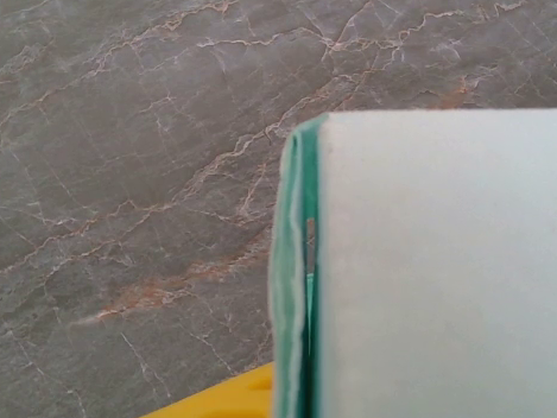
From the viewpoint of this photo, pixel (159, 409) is 0.152 m away.
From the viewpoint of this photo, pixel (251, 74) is 0.197 m away.
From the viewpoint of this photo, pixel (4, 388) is 0.156 m away.
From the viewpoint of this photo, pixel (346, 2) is 0.211 m away.
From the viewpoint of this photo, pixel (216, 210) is 0.176 m away.
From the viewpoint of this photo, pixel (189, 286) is 0.166 m away.
